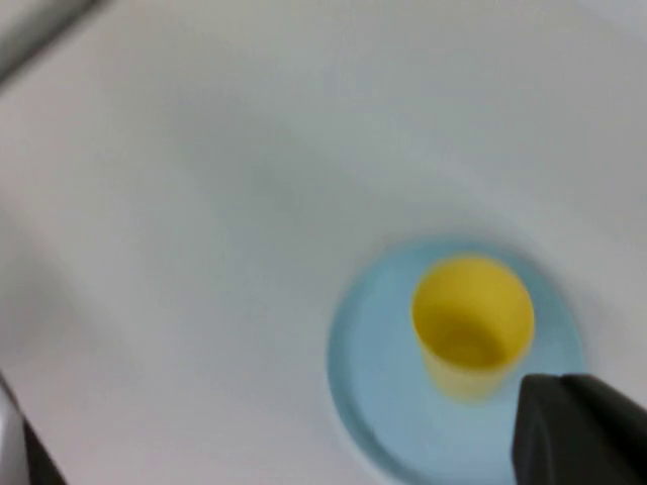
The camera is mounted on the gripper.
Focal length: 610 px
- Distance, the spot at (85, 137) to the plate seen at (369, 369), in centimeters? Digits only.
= 36.7
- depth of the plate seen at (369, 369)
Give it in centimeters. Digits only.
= 45.7
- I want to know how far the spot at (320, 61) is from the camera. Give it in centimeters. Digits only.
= 60.1
